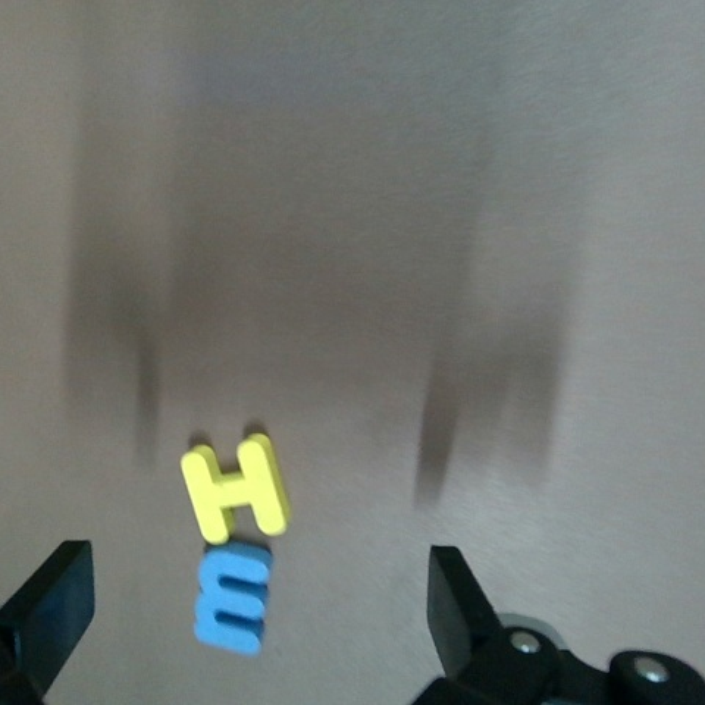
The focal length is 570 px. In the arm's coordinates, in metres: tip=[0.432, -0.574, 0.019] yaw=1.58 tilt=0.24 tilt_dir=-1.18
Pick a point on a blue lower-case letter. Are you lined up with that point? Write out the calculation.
Blue lower-case letter: at (232, 569)
Spot straight below the gripper: (282, 536)
Gap right in the picture: about -0.017 m
Gap up in the picture: about -0.012 m
Picture right, in the arm's axes = (cos(yaw), sin(yaw)) = (cos(1.58), sin(1.58)) = (-0.009, 1.000)
Picture up, in the arm's axes = (-sin(yaw), cos(yaw)) = (-1.000, -0.009)
Move = gap right * picture right + gap up * picture up = -0.017 * (-0.009, 1.000) + (-0.012) * (-1.000, -0.009) = (0.012, -0.017) m
Target = tip + move = (0.432, -0.574) + (0.012, -0.017) = (0.444, -0.591) m
Distance to move = sqrt(0.012^2 + (-0.017)^2) = 0.021 m
Lined up (within 0.02 m)? 0.021 >= 0.02, so no
